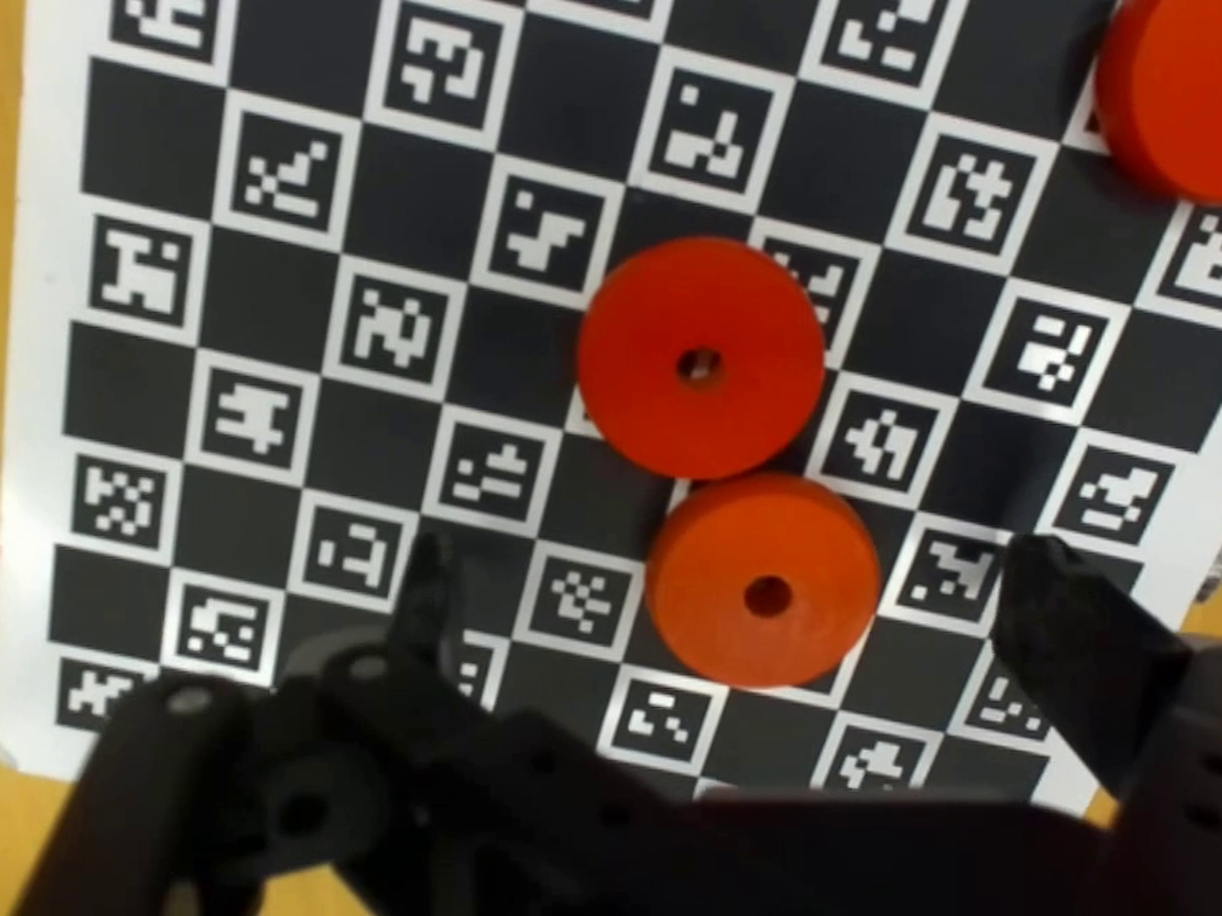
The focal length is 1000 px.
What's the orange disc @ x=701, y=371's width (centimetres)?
3.6 cm.
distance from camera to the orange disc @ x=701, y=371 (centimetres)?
15.6 cm.
